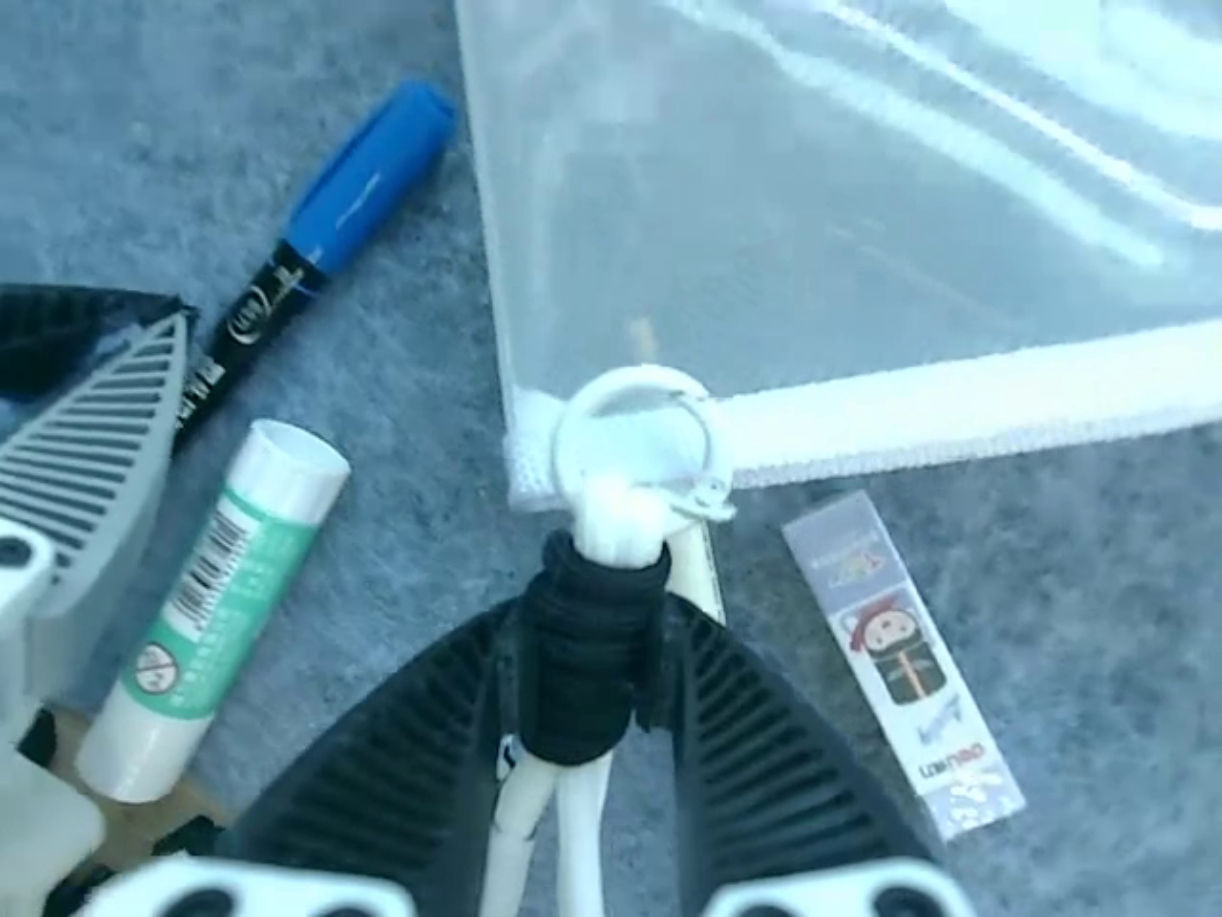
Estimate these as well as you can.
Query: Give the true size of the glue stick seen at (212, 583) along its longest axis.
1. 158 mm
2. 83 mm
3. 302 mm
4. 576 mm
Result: 2
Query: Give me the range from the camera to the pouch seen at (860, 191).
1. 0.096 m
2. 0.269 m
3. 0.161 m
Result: 3
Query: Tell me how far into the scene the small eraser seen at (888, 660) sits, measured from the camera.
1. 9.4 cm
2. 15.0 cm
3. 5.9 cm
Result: 2
